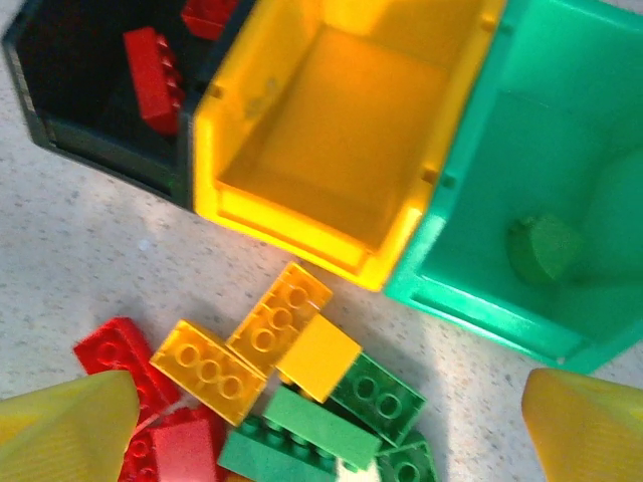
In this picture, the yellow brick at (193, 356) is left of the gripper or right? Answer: Left
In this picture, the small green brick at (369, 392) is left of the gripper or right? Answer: Right
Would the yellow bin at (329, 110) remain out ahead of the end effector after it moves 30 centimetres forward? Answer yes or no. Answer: No
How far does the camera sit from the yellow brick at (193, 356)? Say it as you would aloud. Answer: Twenty-three centimetres
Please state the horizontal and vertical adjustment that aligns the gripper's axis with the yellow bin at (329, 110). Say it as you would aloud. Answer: Right by zero centimetres; up by three centimetres
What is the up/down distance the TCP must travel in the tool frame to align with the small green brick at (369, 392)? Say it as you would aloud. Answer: Down by eleven centimetres
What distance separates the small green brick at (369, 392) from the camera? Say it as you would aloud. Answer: Twenty-three centimetres
